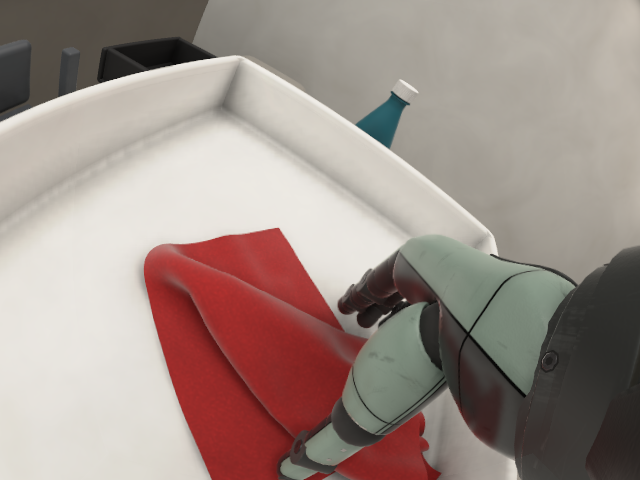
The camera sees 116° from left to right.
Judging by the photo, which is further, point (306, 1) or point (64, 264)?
point (306, 1)

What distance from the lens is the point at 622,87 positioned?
0.93 metres

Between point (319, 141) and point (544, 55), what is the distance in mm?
1500

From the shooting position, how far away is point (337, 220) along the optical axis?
308mm

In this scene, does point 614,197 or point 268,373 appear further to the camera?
point 614,197

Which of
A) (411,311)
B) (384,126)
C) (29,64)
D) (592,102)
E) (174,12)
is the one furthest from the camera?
(592,102)

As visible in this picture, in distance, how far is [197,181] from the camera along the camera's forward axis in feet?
0.81

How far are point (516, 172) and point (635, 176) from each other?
79.9cm

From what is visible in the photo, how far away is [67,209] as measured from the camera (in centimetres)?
16.7

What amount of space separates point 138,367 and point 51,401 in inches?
2.11

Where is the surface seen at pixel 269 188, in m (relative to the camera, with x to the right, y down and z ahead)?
(-0.047, -0.048, 0.288)

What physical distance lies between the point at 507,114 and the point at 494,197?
1.529ft

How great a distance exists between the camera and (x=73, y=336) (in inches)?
5.00

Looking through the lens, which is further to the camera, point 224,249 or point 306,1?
point 306,1

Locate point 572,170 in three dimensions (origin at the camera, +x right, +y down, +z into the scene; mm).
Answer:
(1352, -372, 1281)

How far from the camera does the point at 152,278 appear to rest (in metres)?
0.17

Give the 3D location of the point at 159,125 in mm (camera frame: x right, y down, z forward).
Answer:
(-147, -105, 251)

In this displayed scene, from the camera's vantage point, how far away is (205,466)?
122 millimetres

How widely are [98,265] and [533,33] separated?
5.664 feet

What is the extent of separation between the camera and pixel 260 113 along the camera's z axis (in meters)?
0.33

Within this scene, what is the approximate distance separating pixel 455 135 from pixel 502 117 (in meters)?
0.27

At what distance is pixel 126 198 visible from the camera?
0.655 ft

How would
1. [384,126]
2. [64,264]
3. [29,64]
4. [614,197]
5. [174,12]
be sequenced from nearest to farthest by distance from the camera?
[64,264] < [29,64] < [384,126] < [174,12] < [614,197]
